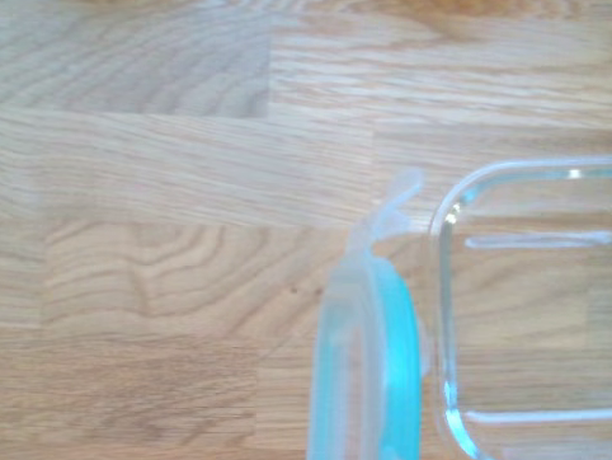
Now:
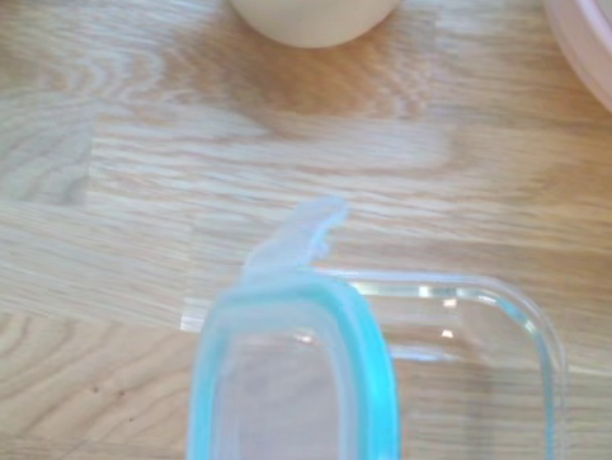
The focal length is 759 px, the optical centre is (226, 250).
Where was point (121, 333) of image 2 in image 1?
[313, 237]
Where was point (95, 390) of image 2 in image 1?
[294, 291]
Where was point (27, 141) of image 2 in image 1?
[205, 57]
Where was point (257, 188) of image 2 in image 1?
[433, 91]
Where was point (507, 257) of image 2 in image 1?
out of view
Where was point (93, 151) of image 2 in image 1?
[272, 64]
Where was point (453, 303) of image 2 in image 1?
out of view
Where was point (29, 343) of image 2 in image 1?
[227, 251]
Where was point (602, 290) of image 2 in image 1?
out of view
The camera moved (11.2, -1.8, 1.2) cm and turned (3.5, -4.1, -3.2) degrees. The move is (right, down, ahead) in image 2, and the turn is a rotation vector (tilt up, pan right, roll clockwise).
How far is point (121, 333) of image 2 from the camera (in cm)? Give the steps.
In image 1: (313, 237)
Lens distortion: small
Corrected for the turn = (313, 237) rotated by (-3.5, 4.1, 3.2) degrees = (368, 290)
Shift in x = 368 − 121 = 247 px
Pixels from centre = 368 − 226 = 142 px
Depth = (focal length × move right − pixels from centre × move ahead) ÷ shift = (759 × 11.2 − 142 × 1.2) ÷ 247 = (8500.8 − 170.4) ÷ 247 = 8330.4 ÷ 247 = 33.7 cm
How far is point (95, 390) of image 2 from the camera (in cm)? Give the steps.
In image 1: (294, 291)
Lens distortion: small
Corrected for the turn = (294, 291) rotated by (-3.5, 4.1, 3.2) degrees = (346, 344)
Shift in x = 346 − 95 = 251 px
Pixels from centre = 346 − 226 = 120 px
Depth = (focal length × move right − pixels from centre × move ahead) ÷ shift = (759 × 11.2 − 120 × 1.2) ÷ 251 = (8500.8 − 144) ÷ 251 = 8356.8 ÷ 251 = 33.3 cm
